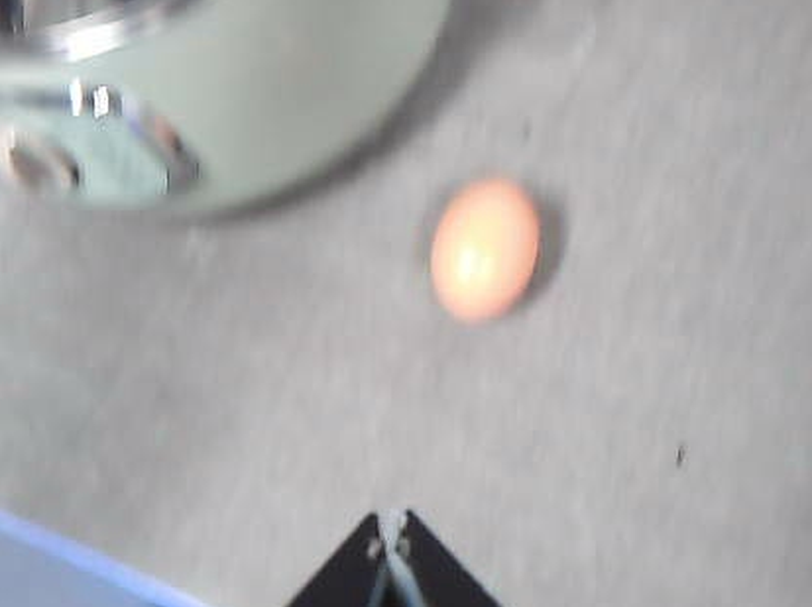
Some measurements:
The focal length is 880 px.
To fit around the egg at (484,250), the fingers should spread 4 centimeters.
